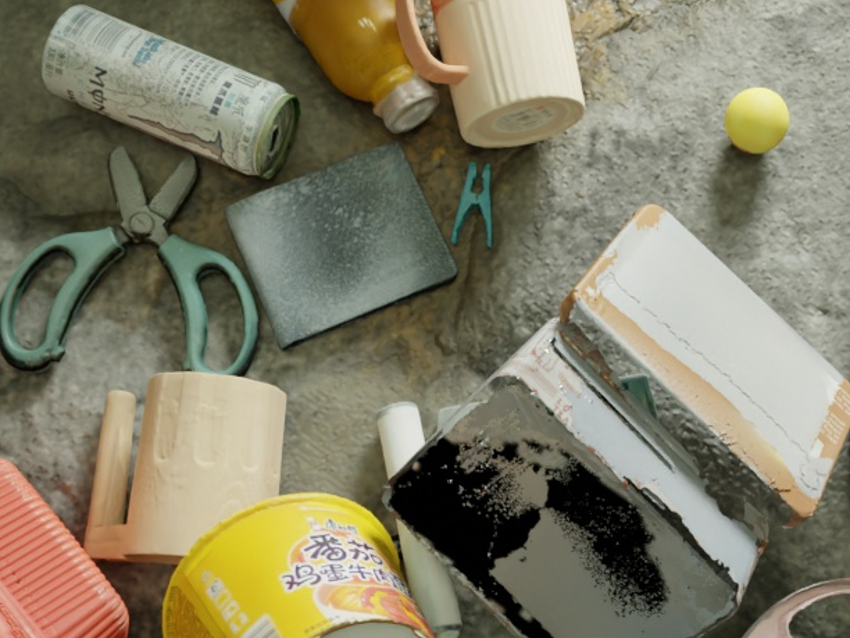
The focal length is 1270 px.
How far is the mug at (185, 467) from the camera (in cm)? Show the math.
Opposite edges: (95, 467), (282, 467)
Actual span ≈ 10.9 cm
Span in the image = 282 - 95 = 187 px
Distance = focal length × actual span / span in the image = 1270 × 10.9 / 187 = 74.0 cm
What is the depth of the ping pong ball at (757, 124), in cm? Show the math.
Opposite edges: (757, 86), (757, 154)
Actual span ≈ 4.3 cm
Span in the image = 154 - 86 = 68 px
Distance = focal length × actual span / span in the image = 1270 × 4.3 / 68 = 80.3 cm
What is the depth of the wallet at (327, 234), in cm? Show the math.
Opposite edges: (251, 279), (428, 206)
Actual span ≈ 12.0 cm
Span in the image = √((428 - 251)² + (279 - 206)²) = 191 px
Distance = focal length × actual span / span in the image = 1270 × 12.0 / 191 = 79.8 cm
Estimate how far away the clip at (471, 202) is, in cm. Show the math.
Opposite edges: (469, 163), (490, 249)
Actual span ≈ 5.6 cm
Span in the image = √((490 - 469)² + (249 - 163)²) = 89 px
Distance = focal length × actual span / span in the image = 1270 × 5.6 / 89 = 79.9 cm
